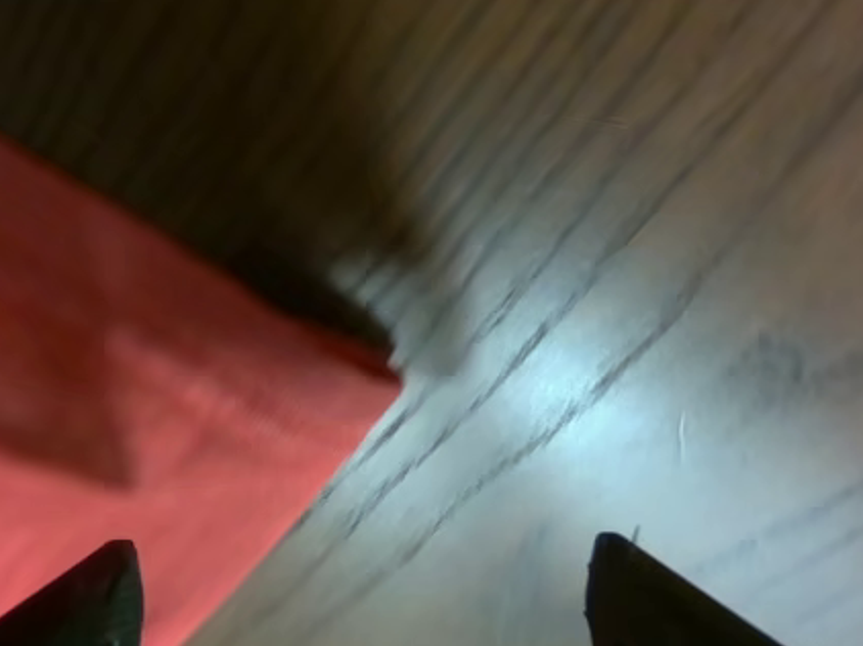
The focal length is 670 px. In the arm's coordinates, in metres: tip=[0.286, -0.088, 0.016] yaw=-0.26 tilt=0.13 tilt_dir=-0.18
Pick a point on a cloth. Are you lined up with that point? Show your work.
Cloth: at (9, 393)
Going straight down, the gripper lands at: (340, 478)
Gap right in the picture ≈ -0.053 m
Gap up in the picture ≈ 0.021 m
Picture right, in the arm's axes = (cos(yaw), sin(yaw)) = (cos(-0.26), sin(-0.26)) = (0.966, -0.257)
Picture up, in the arm's axes = (-sin(yaw), cos(yaw)) = (0.257, 0.966)
Move = gap right * picture right + gap up * picture up = -0.053 * (0.966, -0.257) + 0.021 * (0.257, 0.966) = (-0.046, 0.034) m
Target = tip + move = (0.286, -0.088) + (-0.046, 0.034) = (0.240, -0.054) m
Length of the move = sqrt((-0.046)^2 + 0.034^2) = 0.057 m
Lined up (within 0.02 m)? 0.057 >= 0.02, so no
